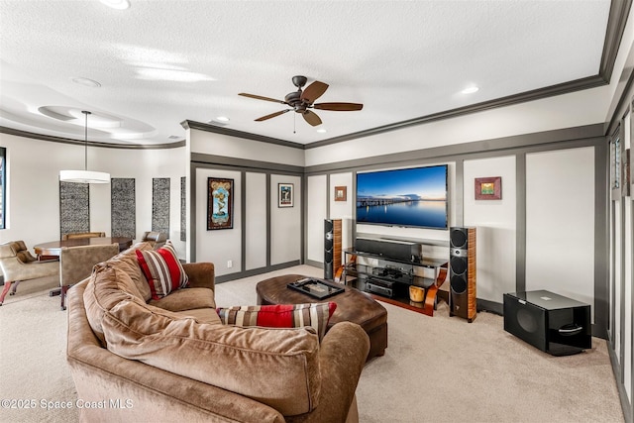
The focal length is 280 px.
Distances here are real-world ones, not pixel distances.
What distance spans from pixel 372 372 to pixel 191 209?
3.42 meters

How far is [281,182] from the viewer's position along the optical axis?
5.49 meters

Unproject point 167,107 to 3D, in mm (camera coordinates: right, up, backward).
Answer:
(-1970, 1374, -3658)

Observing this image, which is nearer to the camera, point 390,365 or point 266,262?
point 390,365

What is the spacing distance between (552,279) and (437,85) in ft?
7.93

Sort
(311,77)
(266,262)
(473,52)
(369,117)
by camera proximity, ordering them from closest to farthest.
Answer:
(473,52) → (311,77) → (369,117) → (266,262)

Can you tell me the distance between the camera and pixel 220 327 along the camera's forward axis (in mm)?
962

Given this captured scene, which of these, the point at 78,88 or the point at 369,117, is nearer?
the point at 78,88

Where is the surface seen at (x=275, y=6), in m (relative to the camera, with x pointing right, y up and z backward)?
(-0.27, 1.33, -1.80)

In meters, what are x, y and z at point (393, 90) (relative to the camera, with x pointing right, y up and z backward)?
(0.86, 1.35, -3.10)

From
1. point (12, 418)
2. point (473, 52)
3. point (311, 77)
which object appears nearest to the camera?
point (12, 418)

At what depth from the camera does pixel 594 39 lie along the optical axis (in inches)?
84.3

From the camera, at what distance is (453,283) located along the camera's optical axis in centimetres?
320

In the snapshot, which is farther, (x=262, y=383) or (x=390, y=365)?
(x=390, y=365)

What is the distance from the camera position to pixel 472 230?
317 cm

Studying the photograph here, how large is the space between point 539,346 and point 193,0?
3.79 metres

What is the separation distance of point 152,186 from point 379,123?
16.9 feet

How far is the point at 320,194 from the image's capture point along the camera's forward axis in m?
5.57

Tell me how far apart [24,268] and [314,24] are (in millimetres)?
4713

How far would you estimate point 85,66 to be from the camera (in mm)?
2553

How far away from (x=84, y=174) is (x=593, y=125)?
6432mm

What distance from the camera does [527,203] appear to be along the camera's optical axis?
10.2 ft

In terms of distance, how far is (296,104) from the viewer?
9.16 feet
